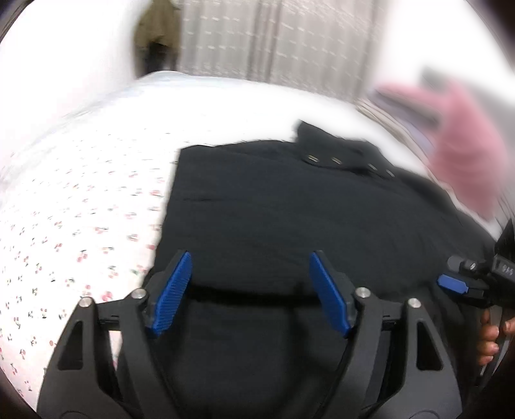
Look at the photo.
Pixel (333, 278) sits 9 cm from the camera.
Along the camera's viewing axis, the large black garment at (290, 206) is 22 cm out.
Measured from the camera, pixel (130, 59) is 119 cm away.
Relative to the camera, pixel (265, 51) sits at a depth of 145 cm.
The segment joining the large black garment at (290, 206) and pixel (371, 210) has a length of 12 cm.
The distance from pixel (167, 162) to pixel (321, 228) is 25 cm.
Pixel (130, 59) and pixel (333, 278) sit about 213 cm from each other.
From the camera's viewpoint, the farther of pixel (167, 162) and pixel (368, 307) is pixel (167, 162).
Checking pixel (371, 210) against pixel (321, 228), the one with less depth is pixel (321, 228).
